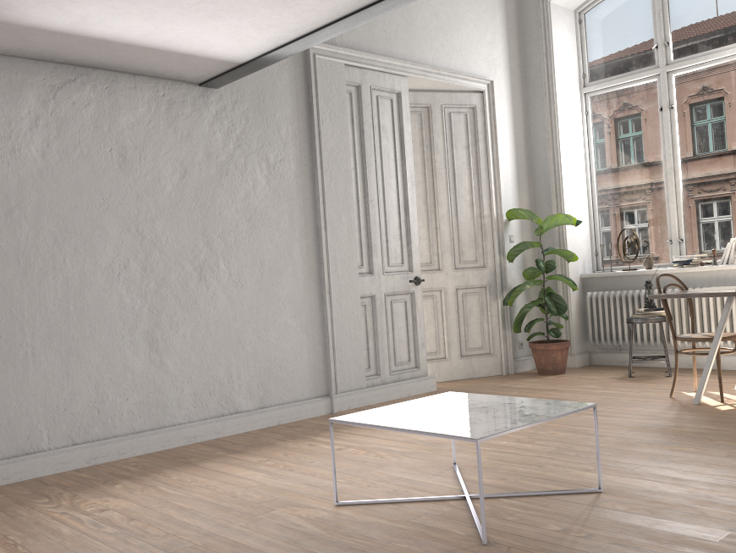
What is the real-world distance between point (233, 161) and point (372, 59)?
5.79 ft

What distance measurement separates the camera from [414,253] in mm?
6691

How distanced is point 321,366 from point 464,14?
149 inches

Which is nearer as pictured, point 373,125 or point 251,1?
point 251,1

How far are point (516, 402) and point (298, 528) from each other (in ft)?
3.80

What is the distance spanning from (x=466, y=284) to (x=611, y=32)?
3038 mm

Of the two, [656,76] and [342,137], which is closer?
[342,137]

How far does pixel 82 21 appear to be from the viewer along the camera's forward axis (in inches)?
153

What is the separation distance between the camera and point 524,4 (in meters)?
7.94

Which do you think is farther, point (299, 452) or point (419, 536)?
point (299, 452)

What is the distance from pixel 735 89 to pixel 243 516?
602 centimetres

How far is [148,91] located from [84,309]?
4.96 ft

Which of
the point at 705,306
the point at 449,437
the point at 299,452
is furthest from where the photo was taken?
the point at 705,306

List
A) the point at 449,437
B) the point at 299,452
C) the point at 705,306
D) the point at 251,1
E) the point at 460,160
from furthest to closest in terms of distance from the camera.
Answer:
the point at 460,160 > the point at 705,306 > the point at 299,452 > the point at 251,1 > the point at 449,437

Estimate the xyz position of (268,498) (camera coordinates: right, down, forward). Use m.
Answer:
(-0.48, 1.06, 3.58)

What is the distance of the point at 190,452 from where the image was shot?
4721mm

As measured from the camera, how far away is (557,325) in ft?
24.6

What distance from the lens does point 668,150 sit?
7383mm

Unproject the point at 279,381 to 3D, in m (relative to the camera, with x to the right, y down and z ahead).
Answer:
(-0.66, 0.78, 5.56)

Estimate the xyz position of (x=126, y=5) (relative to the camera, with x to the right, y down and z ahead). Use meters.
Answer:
(-1.21, -1.35, 3.71)

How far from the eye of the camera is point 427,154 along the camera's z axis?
727cm

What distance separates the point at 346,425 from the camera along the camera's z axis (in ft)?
17.4

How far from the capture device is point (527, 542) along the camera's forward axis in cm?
280
